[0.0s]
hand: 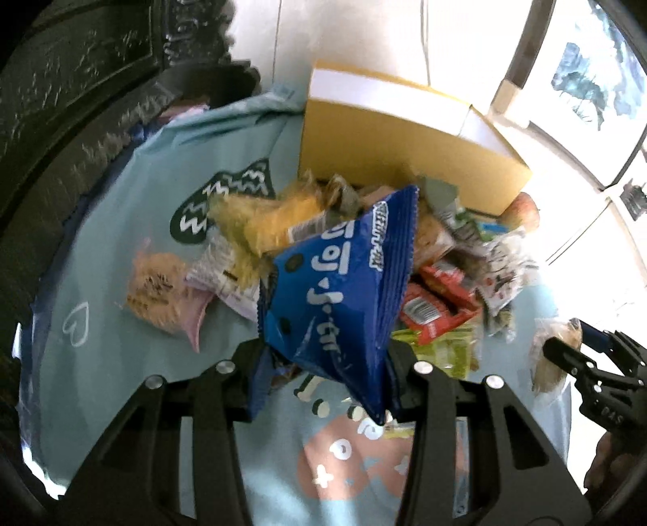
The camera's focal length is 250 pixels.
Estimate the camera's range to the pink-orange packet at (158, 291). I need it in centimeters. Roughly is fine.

18

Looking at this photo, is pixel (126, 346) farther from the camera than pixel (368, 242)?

Yes

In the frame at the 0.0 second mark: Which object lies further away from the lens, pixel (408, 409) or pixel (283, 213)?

pixel (283, 213)

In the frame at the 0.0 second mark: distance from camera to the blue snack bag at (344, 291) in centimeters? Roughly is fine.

8

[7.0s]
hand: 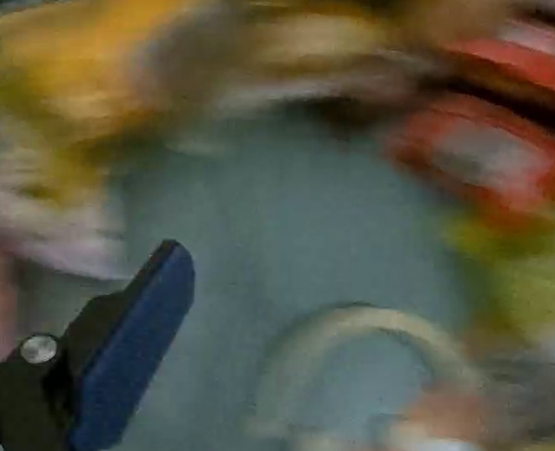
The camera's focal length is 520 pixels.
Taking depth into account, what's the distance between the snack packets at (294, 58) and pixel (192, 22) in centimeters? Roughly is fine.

4

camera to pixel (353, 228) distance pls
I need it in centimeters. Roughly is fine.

20

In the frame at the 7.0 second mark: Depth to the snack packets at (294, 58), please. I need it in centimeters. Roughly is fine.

18

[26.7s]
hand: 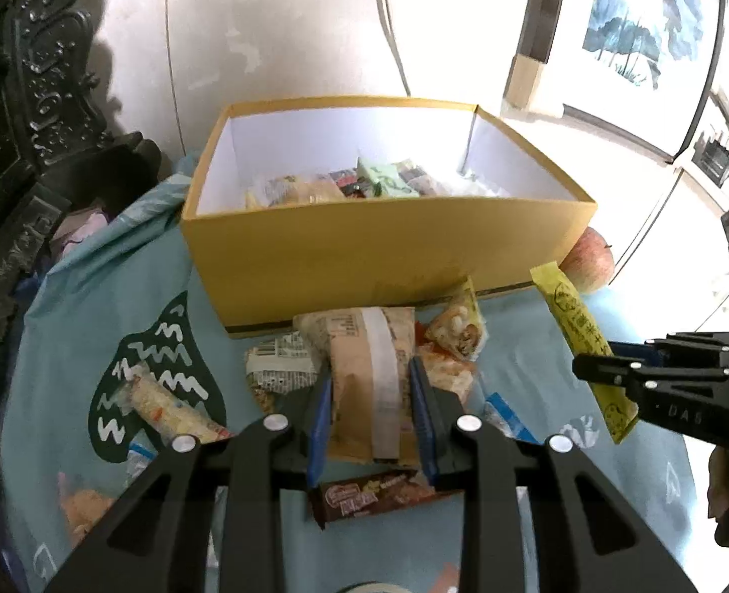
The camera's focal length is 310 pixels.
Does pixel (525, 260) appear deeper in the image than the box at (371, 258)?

Yes

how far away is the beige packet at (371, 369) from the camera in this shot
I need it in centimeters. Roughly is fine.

11

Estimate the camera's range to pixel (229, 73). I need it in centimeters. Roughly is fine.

28

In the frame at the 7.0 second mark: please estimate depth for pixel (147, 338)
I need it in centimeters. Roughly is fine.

10

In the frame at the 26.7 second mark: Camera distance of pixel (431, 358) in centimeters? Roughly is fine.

21

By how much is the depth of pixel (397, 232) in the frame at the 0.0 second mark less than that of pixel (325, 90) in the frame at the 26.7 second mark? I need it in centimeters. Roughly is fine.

25

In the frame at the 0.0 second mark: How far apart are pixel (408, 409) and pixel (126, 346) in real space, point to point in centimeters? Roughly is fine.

23

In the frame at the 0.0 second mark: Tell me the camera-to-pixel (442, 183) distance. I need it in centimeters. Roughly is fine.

20

